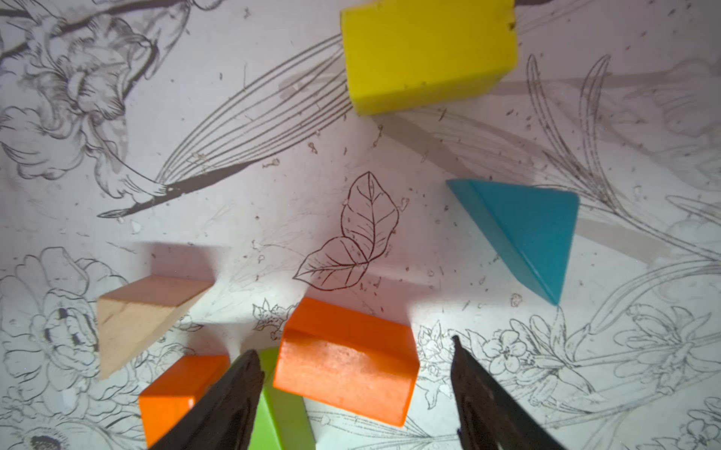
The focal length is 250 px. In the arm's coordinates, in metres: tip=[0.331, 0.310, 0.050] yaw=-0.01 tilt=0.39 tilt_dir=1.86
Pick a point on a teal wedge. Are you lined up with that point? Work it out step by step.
Teal wedge: at (522, 229)
Going straight down, the gripper lands at: (359, 345)
Offset right in the picture ≈ 0.062 m
Offset up in the picture ≈ 0.048 m
Picture right, in the arm's axes = (cos(yaw), sin(yaw)) = (cos(-0.01), sin(-0.01)) = (1.000, -0.010)
Picture up, in the arm's axes = (-sin(yaw), cos(yaw)) = (0.010, 1.000)
Move = offset right · picture right + offset up · picture up = 0.062 · (1.000, -0.010) + 0.048 · (0.010, 1.000) = (0.062, 0.047) m
New position = tip + move = (0.331, 0.310) + (0.062, 0.047) = (0.393, 0.357) m
Distance to move = √(0.062² + 0.047²) = 0.078 m
Lined up (within 0.02 m)? 0.078 ≥ 0.02, so no
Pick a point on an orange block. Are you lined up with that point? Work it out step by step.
Orange block: at (348, 362)
Going straight down, the gripper lands at: (359, 345)
Offset right in the picture ≈ -0.004 m
Offset up in the picture ≈ -0.007 m
Picture right, in the arm's axes = (cos(yaw), sin(yaw)) = (cos(-0.01), sin(-0.01)) = (1.000, -0.010)
Picture up, in the arm's axes = (-sin(yaw), cos(yaw)) = (0.010, 1.000)
Move = offset right · picture right + offset up · picture up = -0.004 · (1.000, -0.010) + (-0.007) · (0.010, 1.000) = (-0.004, -0.007) m
New position = tip + move = (0.331, 0.310) + (-0.004, -0.007) = (0.327, 0.303) m
Distance to move = √((-0.004)² + (-0.007)²) = 0.008 m
Lined up (within 0.02 m)? 0.008 < 0.02, so yes
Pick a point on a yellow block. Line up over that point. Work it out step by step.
Yellow block: at (425, 51)
Going straight down, the gripper lands at: (359, 345)
Offset right in the picture ≈ 0.024 m
Offset up in the picture ≈ 0.107 m
Picture right, in the arm's axes = (cos(yaw), sin(yaw)) = (cos(-0.01), sin(-0.01)) = (1.000, -0.010)
Picture up, in the arm's axes = (-sin(yaw), cos(yaw)) = (0.010, 1.000)
Move = offset right · picture right + offset up · picture up = 0.024 · (1.000, -0.010) + 0.107 · (0.010, 1.000) = (0.025, 0.107) m
New position = tip + move = (0.331, 0.310) + (0.025, 0.107) = (0.356, 0.417) m
Distance to move = √(0.025² + 0.107²) = 0.110 m
Lined up to begin with (within 0.02 m)? 0.110 ≥ 0.02, so no
